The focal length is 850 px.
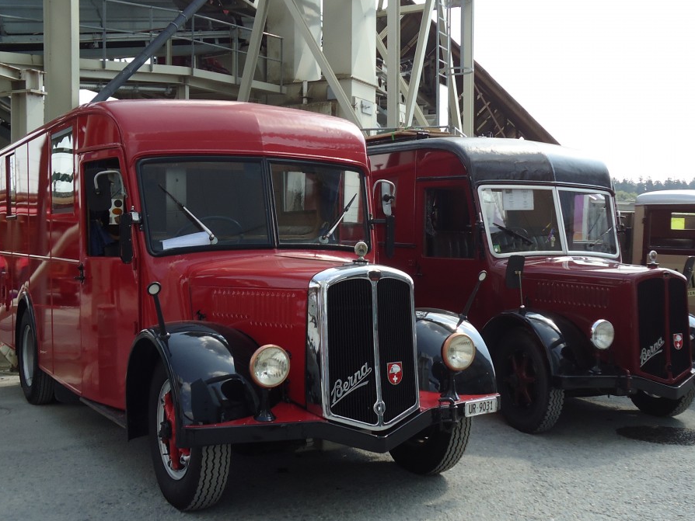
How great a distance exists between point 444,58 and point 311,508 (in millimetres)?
14718

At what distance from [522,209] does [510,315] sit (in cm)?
155

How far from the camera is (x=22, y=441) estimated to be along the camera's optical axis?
6774 mm

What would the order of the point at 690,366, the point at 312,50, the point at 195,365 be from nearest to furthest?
the point at 195,365
the point at 690,366
the point at 312,50

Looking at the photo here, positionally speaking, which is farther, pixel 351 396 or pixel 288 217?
pixel 288 217

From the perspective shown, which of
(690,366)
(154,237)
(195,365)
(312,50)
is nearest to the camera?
(195,365)

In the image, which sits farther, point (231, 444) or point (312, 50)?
point (312, 50)

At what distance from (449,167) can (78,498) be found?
4.93 m

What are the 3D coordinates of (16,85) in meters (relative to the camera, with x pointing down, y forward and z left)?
(-2.55, 12.40, 4.81)

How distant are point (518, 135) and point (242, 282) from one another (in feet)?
72.5

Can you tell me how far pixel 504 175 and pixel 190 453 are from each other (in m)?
4.72

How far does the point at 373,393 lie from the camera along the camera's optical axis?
4933 millimetres

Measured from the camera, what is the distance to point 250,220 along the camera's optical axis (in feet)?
19.2

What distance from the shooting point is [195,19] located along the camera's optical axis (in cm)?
1936

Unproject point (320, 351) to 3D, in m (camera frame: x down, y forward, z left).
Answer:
(0.51, 4.80, 0.15)

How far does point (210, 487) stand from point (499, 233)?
14.4ft

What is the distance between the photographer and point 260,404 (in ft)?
15.4

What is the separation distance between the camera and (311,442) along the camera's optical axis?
18.9ft

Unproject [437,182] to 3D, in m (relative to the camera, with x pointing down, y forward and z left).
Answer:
(-0.81, 8.74, -0.93)

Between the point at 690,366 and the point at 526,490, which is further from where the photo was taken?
the point at 690,366

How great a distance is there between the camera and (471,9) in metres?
18.6

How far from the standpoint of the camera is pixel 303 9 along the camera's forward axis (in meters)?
18.1

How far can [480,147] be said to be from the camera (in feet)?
27.9
